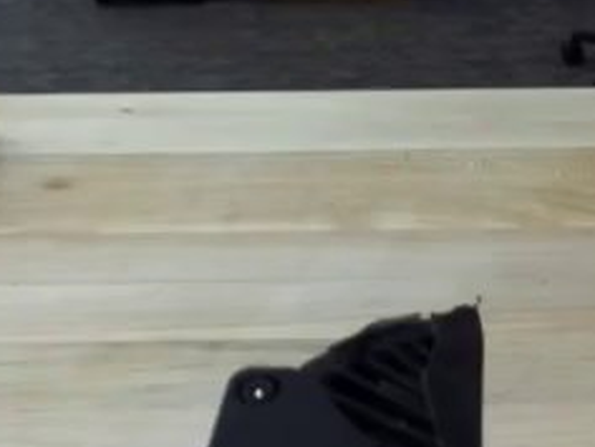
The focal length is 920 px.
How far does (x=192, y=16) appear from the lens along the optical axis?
3387mm

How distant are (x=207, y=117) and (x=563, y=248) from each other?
0.919 feet

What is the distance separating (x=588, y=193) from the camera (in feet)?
1.73

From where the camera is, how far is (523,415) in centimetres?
39.0

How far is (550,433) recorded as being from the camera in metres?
0.38

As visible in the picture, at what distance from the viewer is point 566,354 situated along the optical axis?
41.8 cm

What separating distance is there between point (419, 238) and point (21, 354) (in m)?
0.21

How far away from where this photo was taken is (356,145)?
0.61 m

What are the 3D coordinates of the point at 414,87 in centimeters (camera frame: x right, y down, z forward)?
(35.3, -40.9, 276.0)

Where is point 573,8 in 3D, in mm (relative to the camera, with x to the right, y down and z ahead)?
(955, -751, 3112)

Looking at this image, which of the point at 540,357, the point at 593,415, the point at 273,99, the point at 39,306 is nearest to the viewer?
the point at 593,415

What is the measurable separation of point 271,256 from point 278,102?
184 mm

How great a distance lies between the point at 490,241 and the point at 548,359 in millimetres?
101

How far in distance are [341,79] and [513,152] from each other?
230.3cm

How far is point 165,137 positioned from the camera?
64.1cm

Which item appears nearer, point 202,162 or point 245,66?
point 202,162

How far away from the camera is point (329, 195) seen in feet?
1.83

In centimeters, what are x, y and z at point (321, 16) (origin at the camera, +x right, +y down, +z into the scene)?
(9.2, -71.8, 327.8)

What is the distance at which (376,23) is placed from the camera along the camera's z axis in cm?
316.8

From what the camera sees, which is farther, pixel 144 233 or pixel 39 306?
pixel 144 233

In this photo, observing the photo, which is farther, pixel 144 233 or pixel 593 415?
pixel 144 233

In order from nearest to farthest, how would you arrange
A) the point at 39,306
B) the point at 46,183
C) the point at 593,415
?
the point at 593,415, the point at 39,306, the point at 46,183

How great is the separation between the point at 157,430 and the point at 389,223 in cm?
18.2
